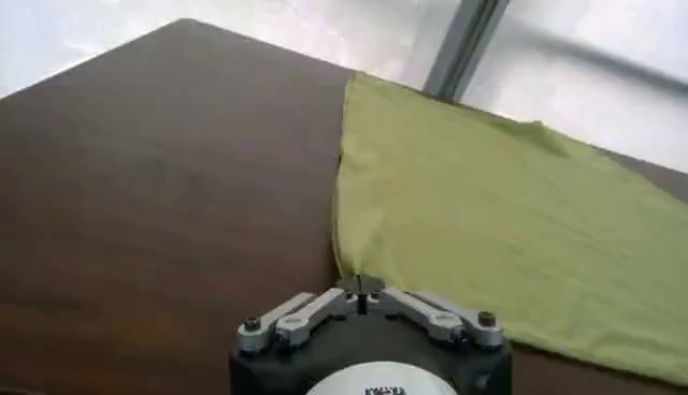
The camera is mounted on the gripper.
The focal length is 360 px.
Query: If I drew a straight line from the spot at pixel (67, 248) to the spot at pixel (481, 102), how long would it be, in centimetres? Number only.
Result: 72.1
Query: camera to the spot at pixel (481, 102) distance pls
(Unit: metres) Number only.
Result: 0.730
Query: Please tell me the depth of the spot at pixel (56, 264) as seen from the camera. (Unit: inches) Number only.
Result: 8.9
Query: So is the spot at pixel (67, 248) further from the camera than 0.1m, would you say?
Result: yes
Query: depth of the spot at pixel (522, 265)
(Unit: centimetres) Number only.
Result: 34.8
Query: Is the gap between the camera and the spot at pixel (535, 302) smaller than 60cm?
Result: yes
